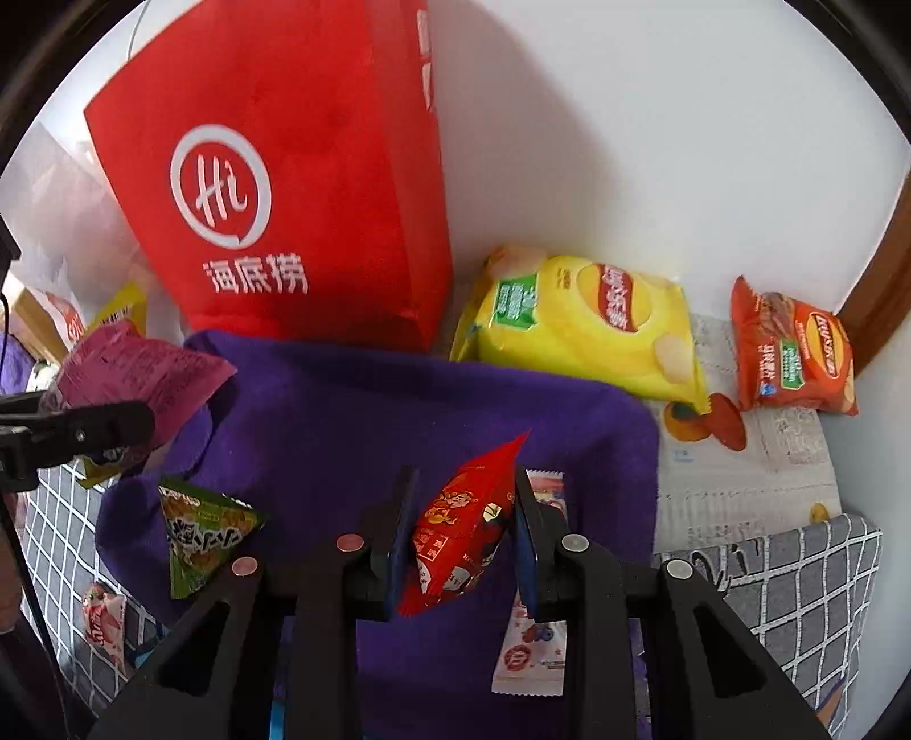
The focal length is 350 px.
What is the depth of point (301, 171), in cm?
12.9
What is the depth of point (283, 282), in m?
0.190
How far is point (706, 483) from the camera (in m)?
0.189
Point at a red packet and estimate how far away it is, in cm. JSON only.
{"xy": [456, 538], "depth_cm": 8.4}
